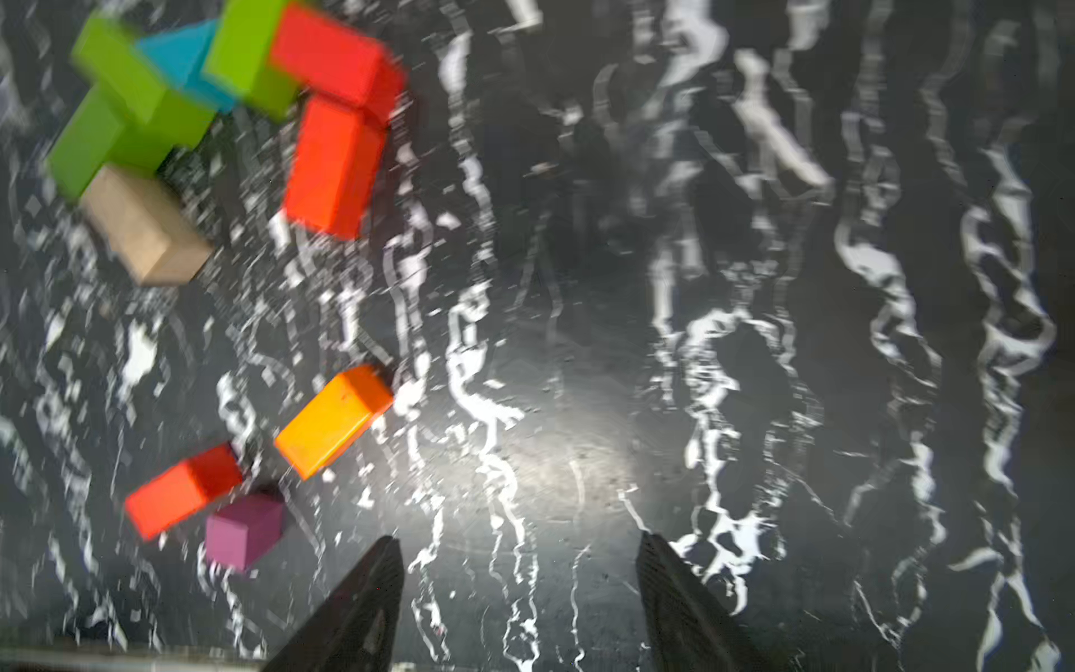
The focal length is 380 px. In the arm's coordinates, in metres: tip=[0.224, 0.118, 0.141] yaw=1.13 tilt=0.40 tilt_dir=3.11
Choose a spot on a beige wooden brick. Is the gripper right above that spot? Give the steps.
Beige wooden brick: at (132, 208)
Where the gripper would land: (562, 408)
Gap right in the picture ≈ -0.251 m
Gap up in the picture ≈ 0.108 m
Picture right, in the arm's axes = (cos(yaw), sin(yaw)) = (cos(1.13), sin(1.13)) = (0.427, 0.904)
Picture up, in the arm's axes = (-sin(yaw), cos(yaw)) = (-0.904, 0.427)
Move = gap right × picture right + gap up × picture up = -0.251 × (0.427, 0.904) + 0.108 × (-0.904, 0.427) = (-0.205, -0.181) m
Goal = tip + move = (0.224, 0.118) + (-0.205, -0.181) = (0.019, -0.063) m
Length of the move = √((-0.205)² + (-0.181)²) = 0.273 m
Lined up (within 0.02 m)? 0.273 ≥ 0.02, so no
